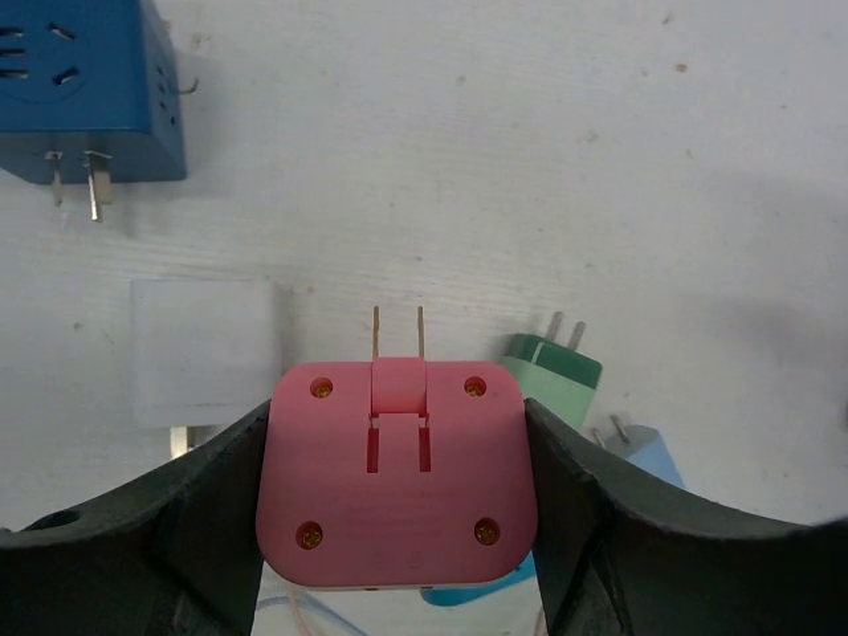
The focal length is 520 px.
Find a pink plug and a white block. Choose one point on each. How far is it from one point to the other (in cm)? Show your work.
Pink plug: pixel (395, 484), depth ≈ 11.9 cm
White block: pixel (207, 337), depth ≈ 19.4 cm
Gap in the image plane ≈ 8.3 cm
Depth gap = 19.4 - 11.9 = 7.5 cm
Total distance = sqrt(gap in the image plane^2 + depth gap^2) = sqrt(8.3^2 + 7.5^2) = 11.2 cm
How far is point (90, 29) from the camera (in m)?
0.161
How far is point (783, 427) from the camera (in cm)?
29.5
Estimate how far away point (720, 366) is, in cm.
28.5
